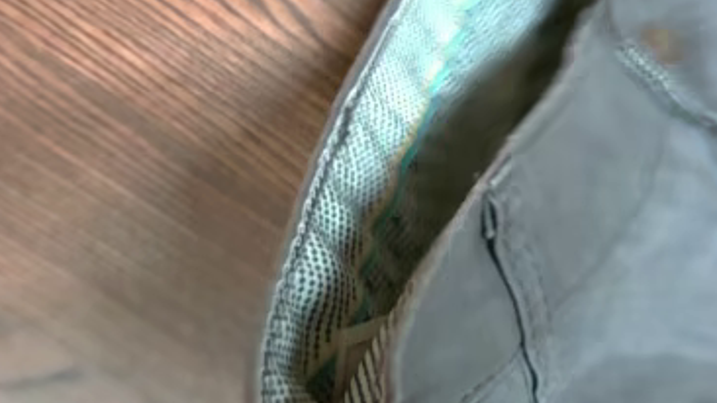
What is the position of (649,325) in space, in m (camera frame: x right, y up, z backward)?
(0.118, -0.051, -0.262)

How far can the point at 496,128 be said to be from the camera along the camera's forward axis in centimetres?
24.0

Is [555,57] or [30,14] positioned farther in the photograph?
[555,57]

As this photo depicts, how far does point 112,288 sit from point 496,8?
6.80 inches

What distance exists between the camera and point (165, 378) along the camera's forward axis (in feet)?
0.75

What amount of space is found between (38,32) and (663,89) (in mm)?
233

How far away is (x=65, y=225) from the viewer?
0.727 ft

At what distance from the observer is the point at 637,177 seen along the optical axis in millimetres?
257

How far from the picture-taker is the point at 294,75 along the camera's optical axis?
0.24 meters

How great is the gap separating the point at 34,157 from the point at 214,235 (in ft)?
0.23

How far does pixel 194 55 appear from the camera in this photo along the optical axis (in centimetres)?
23.0

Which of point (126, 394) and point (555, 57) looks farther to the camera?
point (555, 57)

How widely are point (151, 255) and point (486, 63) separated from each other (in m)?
0.14

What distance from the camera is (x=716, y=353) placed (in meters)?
0.27

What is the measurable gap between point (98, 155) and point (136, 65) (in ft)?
0.11

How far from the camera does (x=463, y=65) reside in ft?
0.78

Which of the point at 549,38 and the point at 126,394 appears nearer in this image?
the point at 126,394

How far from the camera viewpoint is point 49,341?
22.0 centimetres

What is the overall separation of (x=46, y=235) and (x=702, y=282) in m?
0.26

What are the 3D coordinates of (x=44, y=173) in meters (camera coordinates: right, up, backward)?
(-0.111, 0.010, -0.220)

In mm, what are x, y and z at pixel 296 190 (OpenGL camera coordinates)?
(-23, 4, -235)
